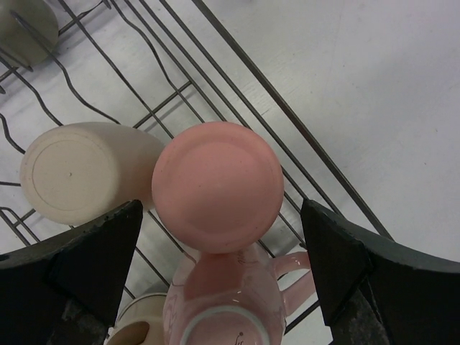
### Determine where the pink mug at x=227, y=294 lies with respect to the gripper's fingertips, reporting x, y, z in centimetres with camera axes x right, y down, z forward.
0.4, 3.9, -0.1

